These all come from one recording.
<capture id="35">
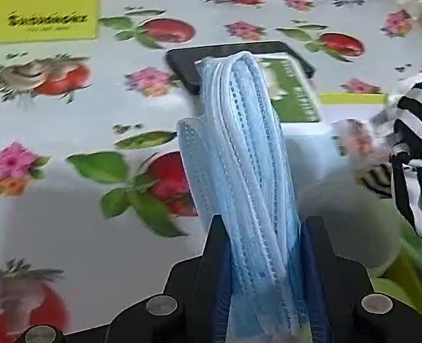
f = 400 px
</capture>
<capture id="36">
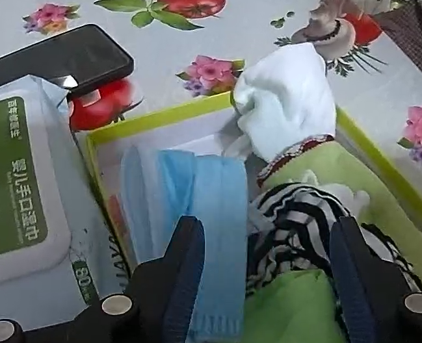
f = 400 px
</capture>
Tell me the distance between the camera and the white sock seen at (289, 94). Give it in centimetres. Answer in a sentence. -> The distance from the camera to the white sock seen at (289, 94) is 21.9 centimetres.
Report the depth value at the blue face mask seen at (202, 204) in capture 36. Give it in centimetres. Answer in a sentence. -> The blue face mask seen at (202, 204) in capture 36 sits 16.0 centimetres from the camera.
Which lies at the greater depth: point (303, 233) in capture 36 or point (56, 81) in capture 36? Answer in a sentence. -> In terms of distance to the camera, between point (303, 233) in capture 36 and point (56, 81) in capture 36 the larger belongs to point (56, 81) in capture 36.
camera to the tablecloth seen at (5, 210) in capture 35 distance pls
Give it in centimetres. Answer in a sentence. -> From where the picture was taken, the tablecloth seen at (5, 210) in capture 35 is about 26.4 centimetres away.
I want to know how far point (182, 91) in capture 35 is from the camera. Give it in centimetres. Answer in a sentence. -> The distance between the lens and point (182, 91) in capture 35 is 39.0 centimetres.
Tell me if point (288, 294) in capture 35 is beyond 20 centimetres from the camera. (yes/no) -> No
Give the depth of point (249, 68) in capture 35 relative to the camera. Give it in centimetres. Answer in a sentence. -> From the lens, point (249, 68) in capture 35 is about 11.4 centimetres away.
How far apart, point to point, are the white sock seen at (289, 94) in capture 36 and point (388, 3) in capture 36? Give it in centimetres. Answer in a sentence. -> Taking depth into account, the white sock seen at (289, 94) in capture 36 and point (388, 3) in capture 36 are 58.2 centimetres apart.
